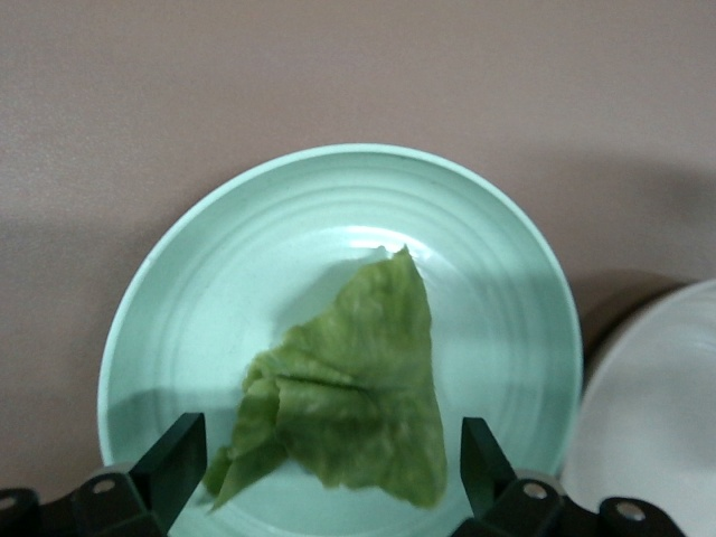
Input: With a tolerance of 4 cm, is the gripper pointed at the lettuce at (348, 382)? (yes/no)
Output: yes
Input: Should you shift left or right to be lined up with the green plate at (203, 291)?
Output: left
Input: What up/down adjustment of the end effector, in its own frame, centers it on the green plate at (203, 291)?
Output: 5.4 cm up
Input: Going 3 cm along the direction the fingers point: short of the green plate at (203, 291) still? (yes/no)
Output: no
